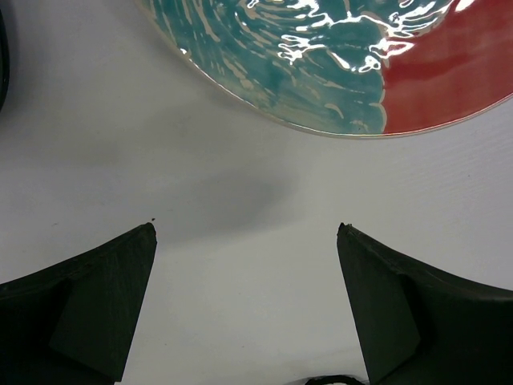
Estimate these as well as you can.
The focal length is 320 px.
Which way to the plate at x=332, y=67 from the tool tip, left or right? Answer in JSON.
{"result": "right"}
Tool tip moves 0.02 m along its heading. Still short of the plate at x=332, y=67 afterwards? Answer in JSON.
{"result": true}
